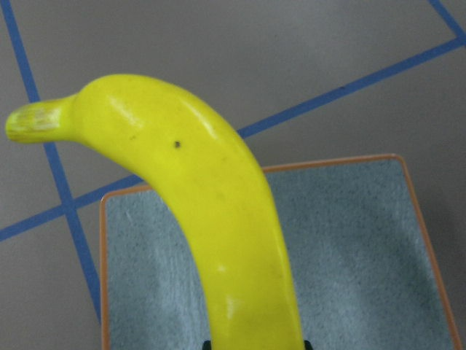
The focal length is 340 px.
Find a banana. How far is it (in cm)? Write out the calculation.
Position in the image: (140, 120)
Opposite edges: (80, 91), (299, 318)
Size in the image = √((299 - 80)² + (318 - 91)²) = 315 px
Actual size ≈ 12.3 cm
Depth = focal length · actual size / size in the image = 340 · 12.3 / 315 = 13.3 cm
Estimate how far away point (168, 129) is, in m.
0.12
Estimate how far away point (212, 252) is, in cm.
12.0
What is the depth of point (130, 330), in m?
0.21
